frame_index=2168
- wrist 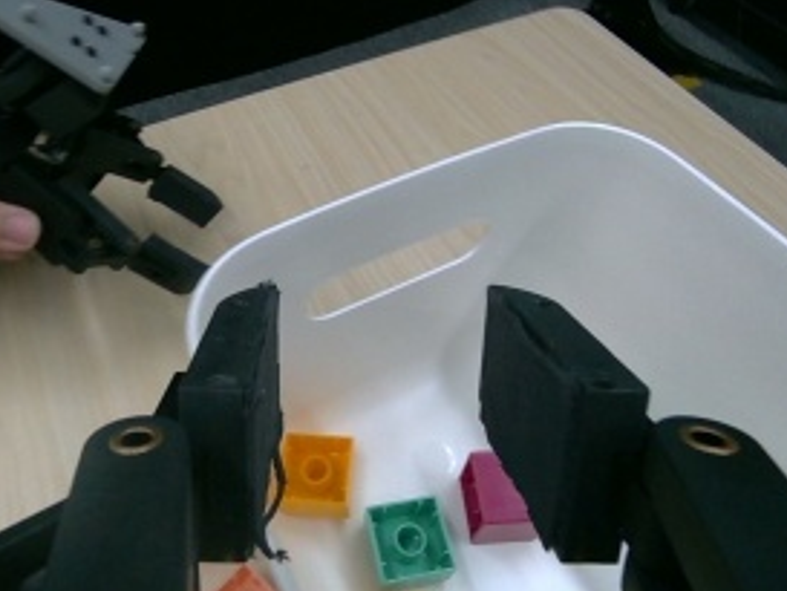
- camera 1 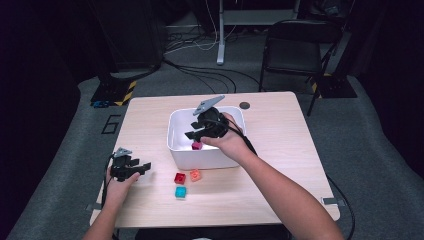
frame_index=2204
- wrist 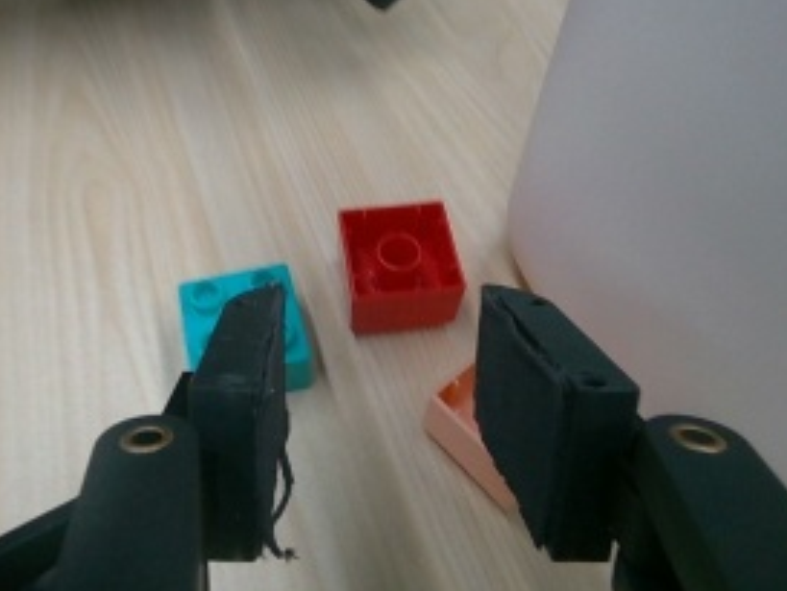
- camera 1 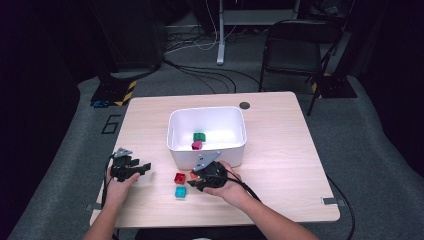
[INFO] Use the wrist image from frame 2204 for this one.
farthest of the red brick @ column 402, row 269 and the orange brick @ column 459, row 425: red brick
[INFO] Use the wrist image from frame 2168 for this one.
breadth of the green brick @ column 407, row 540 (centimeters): 3.3
